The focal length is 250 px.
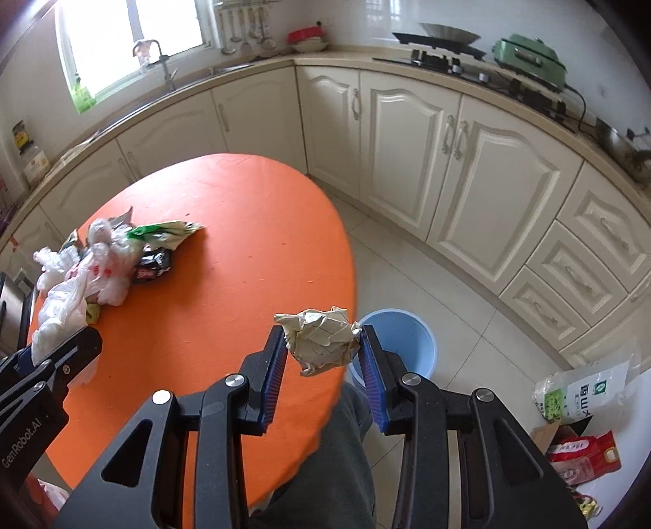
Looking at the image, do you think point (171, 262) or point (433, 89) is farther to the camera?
point (433, 89)

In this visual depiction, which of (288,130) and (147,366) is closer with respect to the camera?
(147,366)

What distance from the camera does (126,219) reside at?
23.7 cm

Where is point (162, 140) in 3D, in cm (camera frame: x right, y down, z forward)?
(-61.1, -49.1, 73.5)

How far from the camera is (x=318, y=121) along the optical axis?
1032 millimetres

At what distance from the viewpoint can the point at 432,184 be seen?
79.6 centimetres

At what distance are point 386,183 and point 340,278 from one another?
888 millimetres

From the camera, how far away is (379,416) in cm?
6.7

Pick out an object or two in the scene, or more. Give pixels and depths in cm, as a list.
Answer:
- light blue bin (403,342): 72.2 cm
- dark wrapper (155,267): 21.2 cm

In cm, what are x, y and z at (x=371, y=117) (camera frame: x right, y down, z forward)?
(19.1, -56.3, 80.5)

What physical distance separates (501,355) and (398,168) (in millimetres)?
837

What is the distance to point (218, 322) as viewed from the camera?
0.191 m

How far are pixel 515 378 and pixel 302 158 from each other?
1465 millimetres

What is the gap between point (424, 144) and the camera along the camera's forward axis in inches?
28.11

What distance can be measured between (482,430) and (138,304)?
0.283 m

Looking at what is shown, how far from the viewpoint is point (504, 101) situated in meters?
0.400

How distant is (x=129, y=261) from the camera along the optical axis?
0.622 ft

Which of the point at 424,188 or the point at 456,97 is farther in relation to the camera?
the point at 424,188
